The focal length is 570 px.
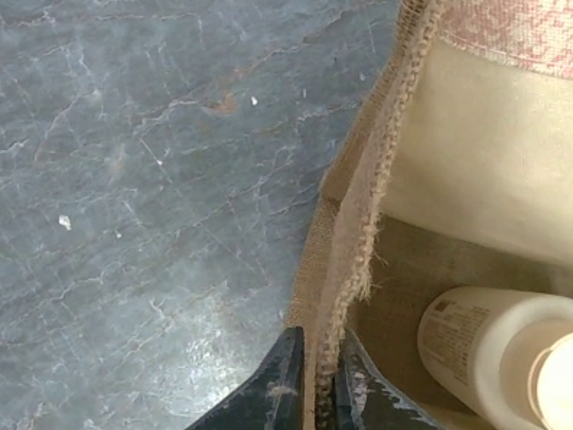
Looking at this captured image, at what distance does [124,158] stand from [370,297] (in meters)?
0.182

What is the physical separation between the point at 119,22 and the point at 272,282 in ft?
0.640

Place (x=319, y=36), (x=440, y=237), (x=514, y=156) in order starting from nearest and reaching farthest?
(x=514, y=156)
(x=440, y=237)
(x=319, y=36)

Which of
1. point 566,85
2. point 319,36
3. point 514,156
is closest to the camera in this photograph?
point 566,85

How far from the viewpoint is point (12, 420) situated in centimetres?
36.1

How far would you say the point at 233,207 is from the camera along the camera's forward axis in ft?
1.218

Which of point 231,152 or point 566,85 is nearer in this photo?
point 566,85

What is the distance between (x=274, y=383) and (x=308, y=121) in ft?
0.948

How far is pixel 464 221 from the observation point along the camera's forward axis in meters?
0.284

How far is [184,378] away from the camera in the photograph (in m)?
0.362

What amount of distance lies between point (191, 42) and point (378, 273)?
7.61 inches

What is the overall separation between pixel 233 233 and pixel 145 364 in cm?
10.2

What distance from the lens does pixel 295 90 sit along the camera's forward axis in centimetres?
37.8

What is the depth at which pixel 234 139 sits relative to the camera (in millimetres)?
375

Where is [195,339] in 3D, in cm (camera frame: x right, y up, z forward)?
(-5.8, -8.1, 36.4)

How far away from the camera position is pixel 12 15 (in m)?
0.383

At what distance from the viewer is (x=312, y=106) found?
0.377m

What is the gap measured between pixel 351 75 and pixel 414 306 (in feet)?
0.515

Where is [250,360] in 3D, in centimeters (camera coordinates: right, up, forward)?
(-2.3, -9.5, 36.3)

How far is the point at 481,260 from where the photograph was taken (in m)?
0.358

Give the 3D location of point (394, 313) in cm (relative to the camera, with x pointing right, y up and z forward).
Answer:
(7.0, -6.4, 35.7)

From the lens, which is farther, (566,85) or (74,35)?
(74,35)

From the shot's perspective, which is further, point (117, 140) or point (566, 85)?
point (117, 140)
